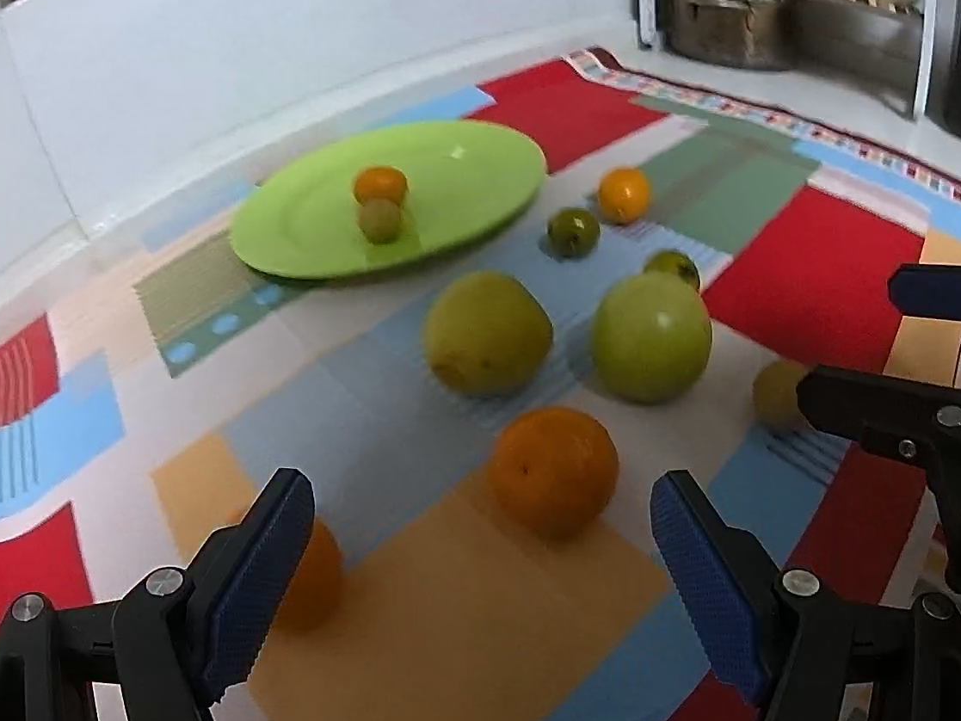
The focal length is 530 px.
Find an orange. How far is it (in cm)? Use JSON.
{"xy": [556, 471], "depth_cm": 14.8}
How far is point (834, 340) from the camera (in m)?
0.209
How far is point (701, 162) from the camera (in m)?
0.356
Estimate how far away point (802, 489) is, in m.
0.160
